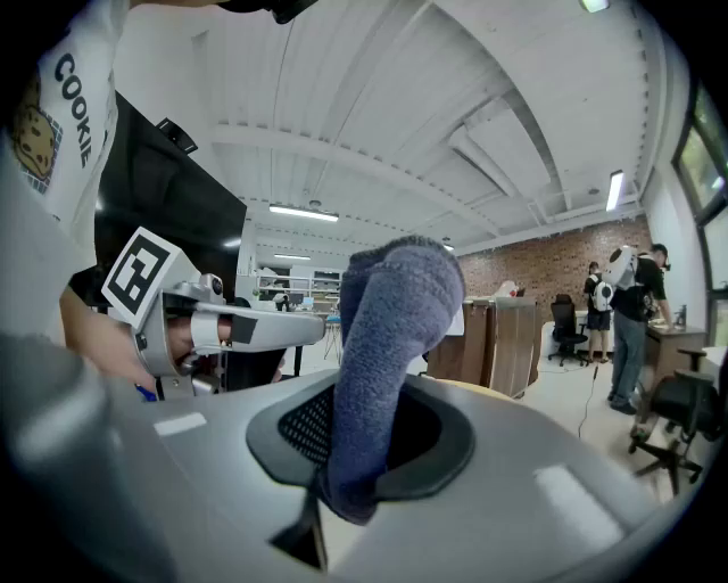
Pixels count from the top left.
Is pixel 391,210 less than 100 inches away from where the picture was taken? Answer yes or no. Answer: No
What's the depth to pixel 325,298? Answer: ~516.5 centimetres
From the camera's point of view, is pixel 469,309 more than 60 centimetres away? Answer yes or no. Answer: Yes
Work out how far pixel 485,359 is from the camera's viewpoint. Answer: ~103.7 centimetres
